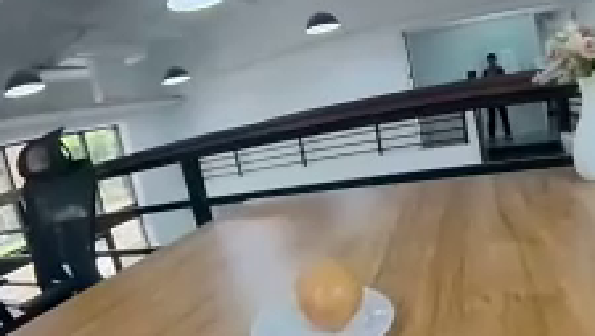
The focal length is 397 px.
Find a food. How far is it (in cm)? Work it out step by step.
Position in the image: (329, 294)
Endpoints: (301, 272), (354, 316)
Apparent span = √((354 - 301)² + (316 - 272)²) = 69 px
True span ≈ 6.8 cm
Depth = focal length × true span / apparent span = 397 × 6.8 / 69 = 39.1 cm
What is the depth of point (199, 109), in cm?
693.4
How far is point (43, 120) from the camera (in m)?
5.446
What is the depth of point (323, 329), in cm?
39.3
